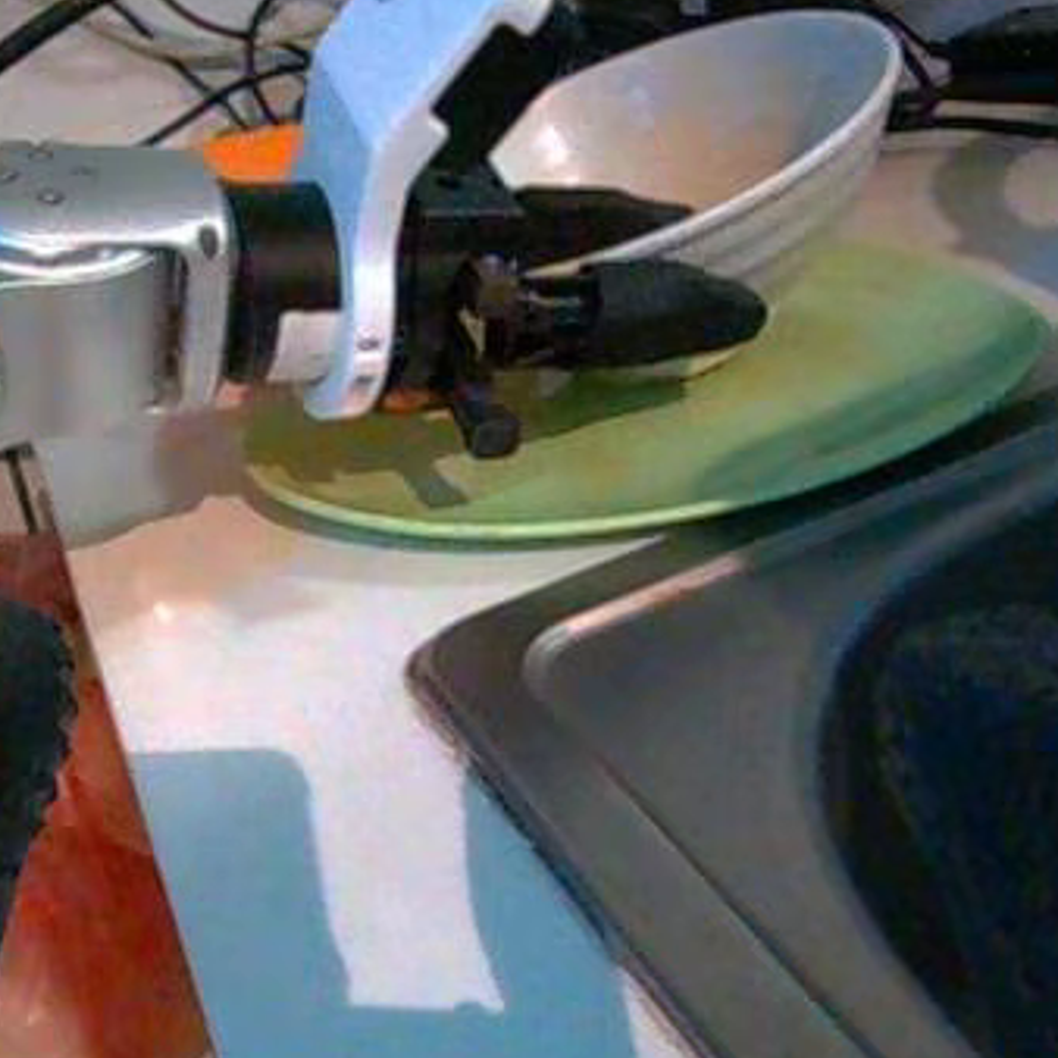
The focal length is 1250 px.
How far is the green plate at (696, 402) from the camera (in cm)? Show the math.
Actual span ≈ 21.9 cm
Edges: (307, 512), (1027, 309)
Apparent span = √((1027 - 307)² + (512 - 309)²) = 748 px
Depth = focal length · actual span / apparent span = 1250 · 21.9 / 748 = 36.6 cm
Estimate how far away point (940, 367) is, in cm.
35.5
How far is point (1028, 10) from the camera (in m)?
0.599
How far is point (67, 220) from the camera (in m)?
0.258
